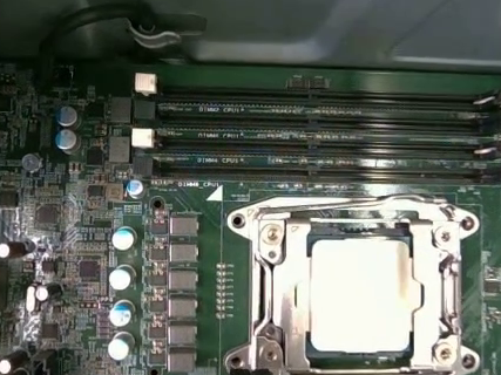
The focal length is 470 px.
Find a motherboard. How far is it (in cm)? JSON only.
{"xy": [350, 232], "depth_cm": 18.1}
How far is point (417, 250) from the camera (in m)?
0.180
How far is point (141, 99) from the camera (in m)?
0.170
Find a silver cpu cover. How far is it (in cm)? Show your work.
Location: (356, 277)
Edges: (251, 293), (461, 292)
Span in pixels = √((461 − 251)² + (293 − 292)²) = 210 px
Real span ≈ 8.3 cm
Depth = focal length × real span / span in pixels = 470 × 8.3 / 210 = 18.6 cm
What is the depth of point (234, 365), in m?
0.181
